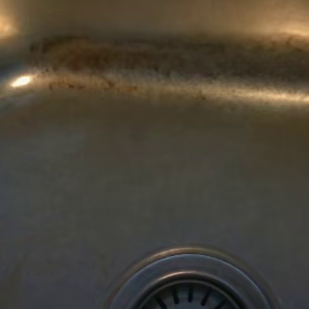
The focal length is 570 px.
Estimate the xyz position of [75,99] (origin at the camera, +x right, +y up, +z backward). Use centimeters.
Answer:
(-3.6, 2.5, -26.7)

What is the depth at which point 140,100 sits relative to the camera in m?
0.266

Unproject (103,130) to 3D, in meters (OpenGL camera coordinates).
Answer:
(-0.023, 0.011, -0.263)

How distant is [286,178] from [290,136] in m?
0.021

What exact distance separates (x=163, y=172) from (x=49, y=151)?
5.1 centimetres

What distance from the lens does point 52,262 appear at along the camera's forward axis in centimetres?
25.0

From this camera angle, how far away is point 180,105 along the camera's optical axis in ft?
0.868

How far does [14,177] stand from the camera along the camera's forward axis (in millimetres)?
259

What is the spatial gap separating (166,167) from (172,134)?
1.6cm

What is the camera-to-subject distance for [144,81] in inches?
10.51

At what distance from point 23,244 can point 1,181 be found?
0.098 ft

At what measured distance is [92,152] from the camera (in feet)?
0.854

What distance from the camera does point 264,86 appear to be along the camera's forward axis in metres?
0.262

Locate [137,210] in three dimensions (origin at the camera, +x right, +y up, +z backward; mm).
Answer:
(-7, -25, -253)

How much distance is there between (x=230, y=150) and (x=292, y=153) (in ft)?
0.096

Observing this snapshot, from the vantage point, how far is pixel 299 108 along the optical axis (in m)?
0.262

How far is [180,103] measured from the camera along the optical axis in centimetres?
26.5

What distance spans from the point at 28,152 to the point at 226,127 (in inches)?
3.51
